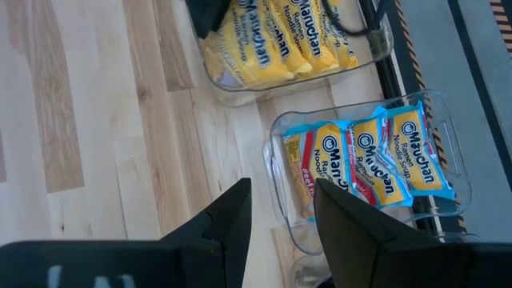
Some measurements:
what's the forward distance to the yellow-orange packets at (279, 42) from the fingertips along the gripper's axis
=> Close to 27.9 cm.
up or down, gripper frame, gripper line to the yellow-orange packets at (279, 42), how far
=> Looks like 6.4 cm up.
